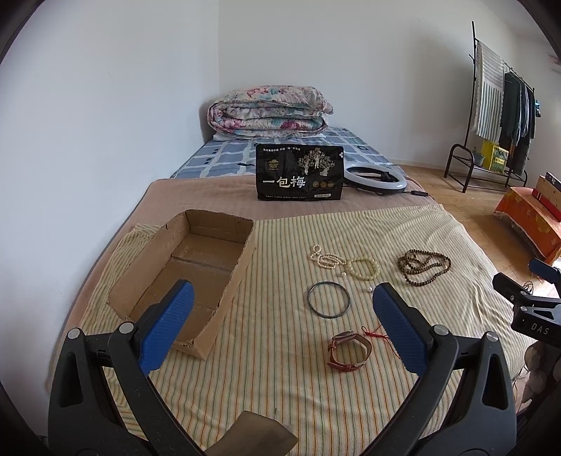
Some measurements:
To tow the open cardboard box at pixel (196, 270) toward the nearer side edge of the picture, do you pull it right?
no
Could the gripper sweep through the whole left half of the photo and hit the part of the open cardboard box at pixel (196, 270)?
yes
